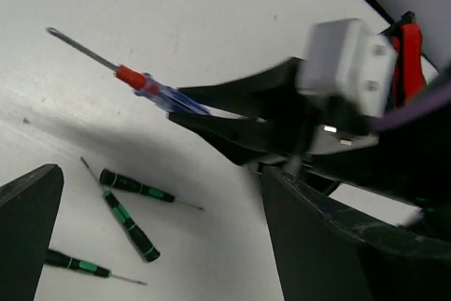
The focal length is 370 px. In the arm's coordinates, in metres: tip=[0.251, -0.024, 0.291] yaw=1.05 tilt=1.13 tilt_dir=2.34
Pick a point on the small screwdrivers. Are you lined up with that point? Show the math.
Small screwdrivers: at (131, 228)
Spot straight below the gripper: (39, 187)
Error right in the image ≈ 0.102 m
Error up in the image ≈ -0.045 m
Image right, in the arm's axes = (cos(yaw), sin(yaw)) = (cos(1.05), sin(1.05)) = (0.498, 0.867)
Image up, in the arm's axes = (-sin(yaw), cos(yaw)) = (-0.867, 0.498)
Move = error right · image right + error up · image up = 0.102 · (0.498, 0.867) + (-0.045) · (-0.867, 0.498) = (0.090, 0.066) m
New position = tip + move = (0.251, -0.024) + (0.090, 0.066) = (0.341, 0.042) m
Length of the move = √(0.090² + 0.066²) = 0.112 m
Lined up (within 0.02 m)? 0.112 ≥ 0.02, so no
